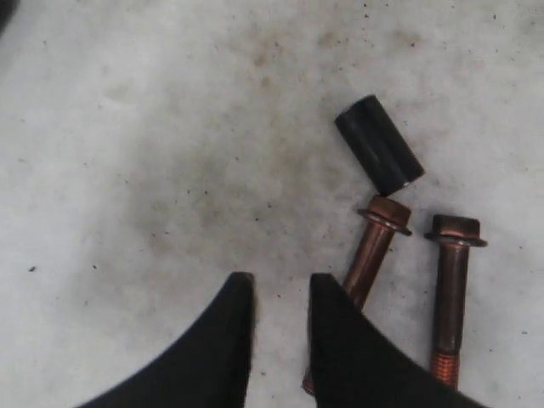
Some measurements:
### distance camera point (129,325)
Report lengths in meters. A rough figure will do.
That's 0.16 m.

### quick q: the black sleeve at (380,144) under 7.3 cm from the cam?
no

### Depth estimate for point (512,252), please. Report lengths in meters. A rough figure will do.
Maybe 0.16 m.

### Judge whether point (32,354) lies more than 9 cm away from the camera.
yes

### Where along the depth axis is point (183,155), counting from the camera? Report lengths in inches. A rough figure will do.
Looks like 7 in.

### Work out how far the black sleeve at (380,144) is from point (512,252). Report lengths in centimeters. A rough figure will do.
The distance is about 6 cm.

